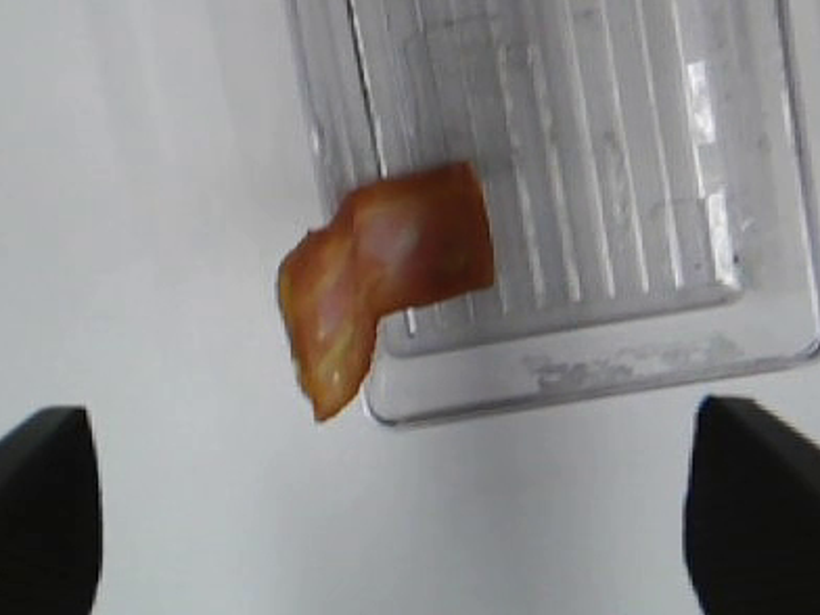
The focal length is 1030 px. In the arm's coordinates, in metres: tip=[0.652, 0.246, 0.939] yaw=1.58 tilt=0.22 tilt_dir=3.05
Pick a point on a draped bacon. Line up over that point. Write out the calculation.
Draped bacon: at (383, 262)
Spot straight below the gripper: (364, 216)
Gap right in the picture ≈ 0.007 m
Gap up in the picture ≈ -0.017 m
Picture right, in the arm's axes = (cos(yaw), sin(yaw)) = (cos(1.58), sin(1.58)) = (-0.009, 1.000)
Picture up, in the arm's axes = (-sin(yaw), cos(yaw)) = (-1.000, -0.009)
Move = gap right · picture right + gap up · picture up = 0.007 · (-0.009, 1.000) + (-0.017) · (-1.000, -0.009) = (0.017, 0.007) m
Goal = tip + move = (0.652, 0.246) + (0.017, 0.007) = (0.669, 0.253) m
Distance to move = √(0.017² + 0.007²) = 0.018 m
Lined up before the move (within 0.02 m)? 0.018 < 0.02, so yes
